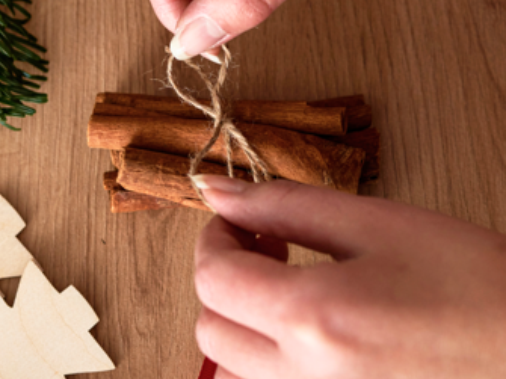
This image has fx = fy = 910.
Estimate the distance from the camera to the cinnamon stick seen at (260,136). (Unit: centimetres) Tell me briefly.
Depth: 25.3 centimetres.

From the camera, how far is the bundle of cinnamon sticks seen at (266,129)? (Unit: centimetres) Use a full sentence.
The camera is 25.5 centimetres from the bundle of cinnamon sticks seen at (266,129).

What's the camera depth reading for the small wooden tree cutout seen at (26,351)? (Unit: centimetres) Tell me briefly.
About 26.8 centimetres.

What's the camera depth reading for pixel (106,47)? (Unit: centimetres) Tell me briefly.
Around 28.3 centimetres.

